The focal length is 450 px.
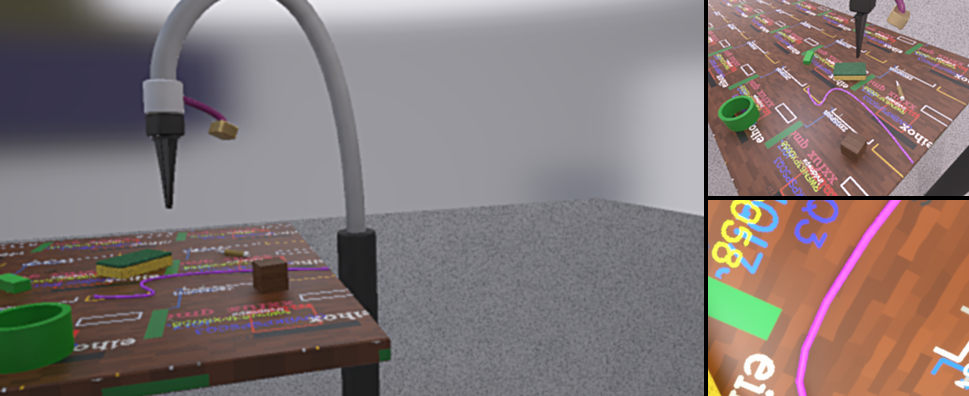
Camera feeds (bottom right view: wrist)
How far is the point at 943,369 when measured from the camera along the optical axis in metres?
0.28

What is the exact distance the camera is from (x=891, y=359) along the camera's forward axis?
0.888 feet

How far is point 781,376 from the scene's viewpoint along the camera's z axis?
0.27 m

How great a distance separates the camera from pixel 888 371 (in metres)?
0.27

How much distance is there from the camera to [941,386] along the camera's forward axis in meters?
0.28

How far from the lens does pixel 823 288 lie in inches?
9.96

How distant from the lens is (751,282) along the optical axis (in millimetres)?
250

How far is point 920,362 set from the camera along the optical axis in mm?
273

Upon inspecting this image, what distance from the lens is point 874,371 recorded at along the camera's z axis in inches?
10.74
